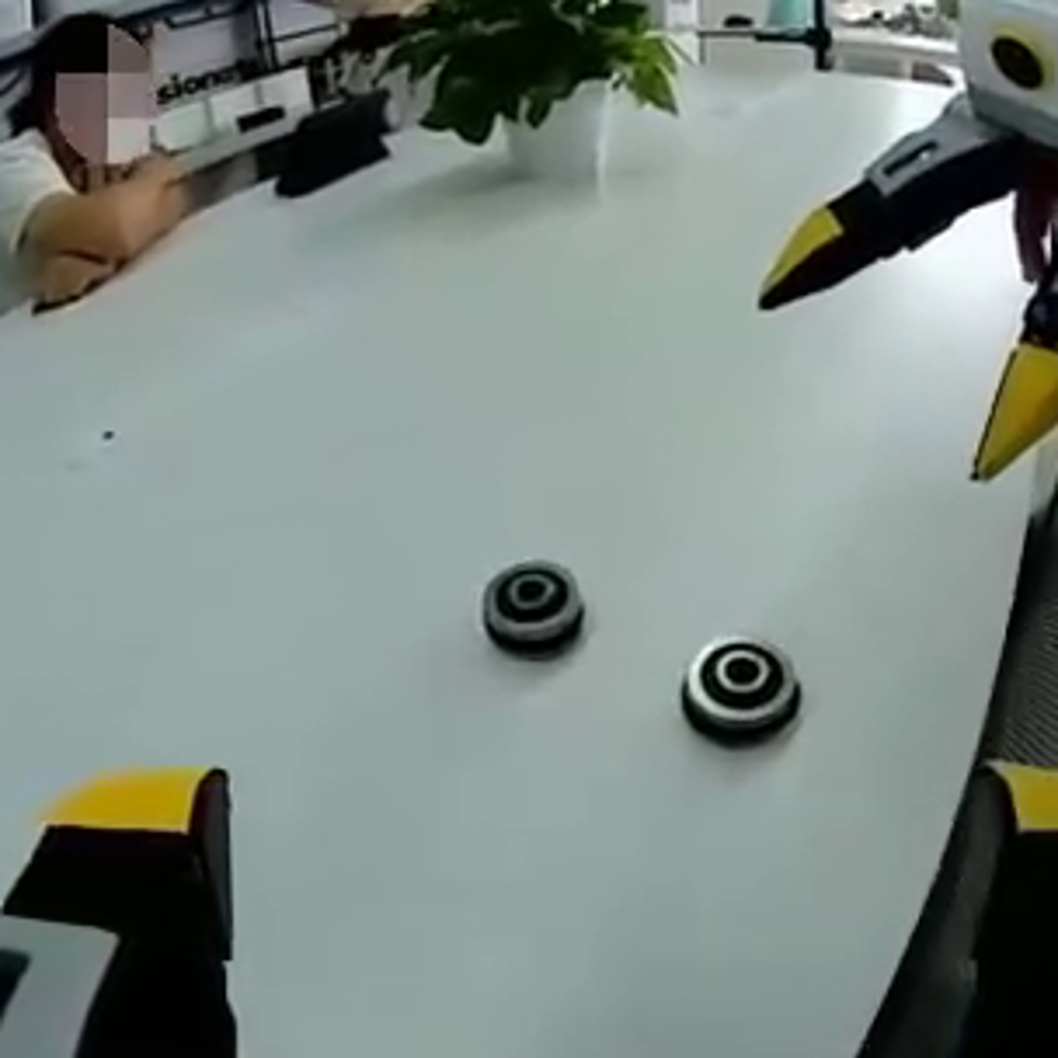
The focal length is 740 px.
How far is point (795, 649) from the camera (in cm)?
29.3
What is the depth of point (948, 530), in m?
0.343
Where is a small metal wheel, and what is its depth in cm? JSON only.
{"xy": [739, 690], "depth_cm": 25.5}
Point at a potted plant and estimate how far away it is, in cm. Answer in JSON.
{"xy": [523, 50], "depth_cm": 77.1}
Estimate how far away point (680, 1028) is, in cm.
17.1
